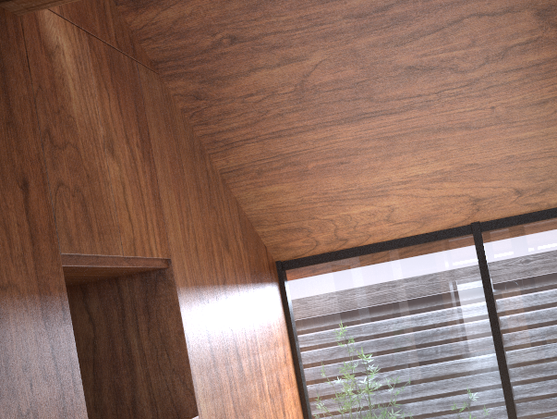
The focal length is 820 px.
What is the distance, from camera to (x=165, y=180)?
3496 millimetres

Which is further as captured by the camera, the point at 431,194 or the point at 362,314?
the point at 362,314

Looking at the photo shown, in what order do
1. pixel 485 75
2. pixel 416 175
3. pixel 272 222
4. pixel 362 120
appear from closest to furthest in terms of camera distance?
1. pixel 485 75
2. pixel 362 120
3. pixel 416 175
4. pixel 272 222

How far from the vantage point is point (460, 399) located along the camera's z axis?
4575mm

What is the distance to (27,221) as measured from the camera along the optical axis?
242 cm

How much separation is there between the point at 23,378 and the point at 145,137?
4.53 feet

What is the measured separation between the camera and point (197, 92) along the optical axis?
149 inches

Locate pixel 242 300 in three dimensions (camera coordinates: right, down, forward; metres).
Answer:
(-0.18, 0.46, 4.14)

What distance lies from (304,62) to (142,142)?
80 cm

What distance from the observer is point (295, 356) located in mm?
4816

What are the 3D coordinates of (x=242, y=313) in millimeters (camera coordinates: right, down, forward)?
(-178, 516, 4097)

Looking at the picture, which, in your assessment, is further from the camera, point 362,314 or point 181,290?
point 362,314

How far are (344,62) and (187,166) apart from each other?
84 centimetres

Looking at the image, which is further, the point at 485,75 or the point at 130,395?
the point at 485,75

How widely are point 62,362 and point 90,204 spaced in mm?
593

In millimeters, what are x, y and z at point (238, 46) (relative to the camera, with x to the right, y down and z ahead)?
(-164, -688, 3564)

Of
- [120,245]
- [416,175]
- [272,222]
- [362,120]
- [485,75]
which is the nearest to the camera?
[120,245]

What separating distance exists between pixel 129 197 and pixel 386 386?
7.34 ft

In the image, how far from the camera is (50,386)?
234 cm

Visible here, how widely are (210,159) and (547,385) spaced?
224 cm

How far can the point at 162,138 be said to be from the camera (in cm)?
356

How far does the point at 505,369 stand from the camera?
14.7 feet

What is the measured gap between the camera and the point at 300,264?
4.86m
